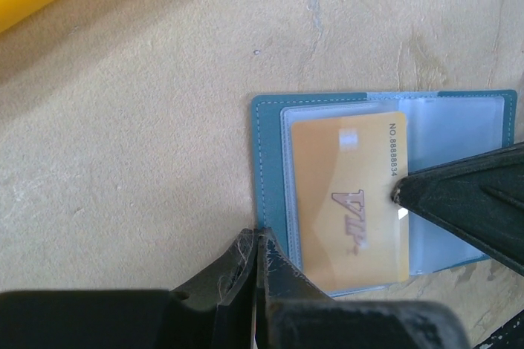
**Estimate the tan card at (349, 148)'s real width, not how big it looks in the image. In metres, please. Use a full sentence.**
For the tan card at (349, 148), the width is 0.046 m.

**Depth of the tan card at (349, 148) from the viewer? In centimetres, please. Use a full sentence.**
The tan card at (349, 148) sits 15.0 cm from the camera.

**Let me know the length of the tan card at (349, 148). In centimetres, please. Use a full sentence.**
From one end to the other, the tan card at (349, 148) is roughly 8.6 cm.

